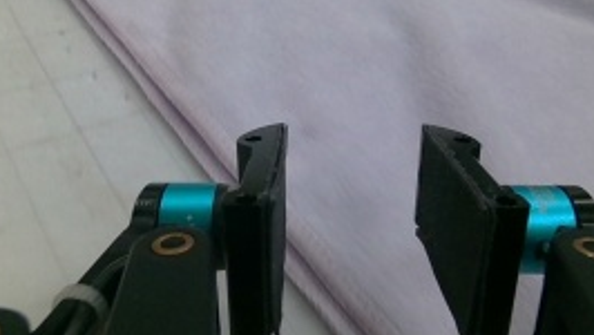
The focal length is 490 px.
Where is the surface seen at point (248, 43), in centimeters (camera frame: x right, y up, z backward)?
(-1.9, 4.9, -18.9)

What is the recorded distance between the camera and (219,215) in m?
0.081

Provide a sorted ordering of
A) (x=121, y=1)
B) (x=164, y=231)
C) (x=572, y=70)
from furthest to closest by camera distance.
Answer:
1. (x=572, y=70)
2. (x=121, y=1)
3. (x=164, y=231)

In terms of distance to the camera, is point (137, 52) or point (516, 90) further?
point (516, 90)

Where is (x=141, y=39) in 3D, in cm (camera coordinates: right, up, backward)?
(-5.8, 4.8, -17.9)

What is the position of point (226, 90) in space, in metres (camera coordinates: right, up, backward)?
(-0.025, 0.027, -0.171)

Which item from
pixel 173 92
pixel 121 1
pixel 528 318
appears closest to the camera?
pixel 528 318

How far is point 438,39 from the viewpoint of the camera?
0.209 meters

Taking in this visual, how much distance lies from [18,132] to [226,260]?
0.328ft

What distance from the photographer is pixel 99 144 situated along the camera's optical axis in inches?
5.78

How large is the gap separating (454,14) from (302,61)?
0.302 ft

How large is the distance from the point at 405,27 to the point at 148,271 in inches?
6.96

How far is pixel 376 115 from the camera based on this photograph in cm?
18.0

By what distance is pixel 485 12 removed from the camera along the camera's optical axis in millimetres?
238

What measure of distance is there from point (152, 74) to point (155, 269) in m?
0.117

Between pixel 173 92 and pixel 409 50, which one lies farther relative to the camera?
pixel 409 50

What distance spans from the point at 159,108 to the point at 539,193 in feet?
0.396

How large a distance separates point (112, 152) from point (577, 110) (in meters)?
0.188

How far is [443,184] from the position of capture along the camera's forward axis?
90 mm

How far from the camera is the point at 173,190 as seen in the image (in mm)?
84

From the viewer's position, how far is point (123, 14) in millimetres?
186

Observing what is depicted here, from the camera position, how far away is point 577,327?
61 millimetres

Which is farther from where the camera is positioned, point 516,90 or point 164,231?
point 516,90
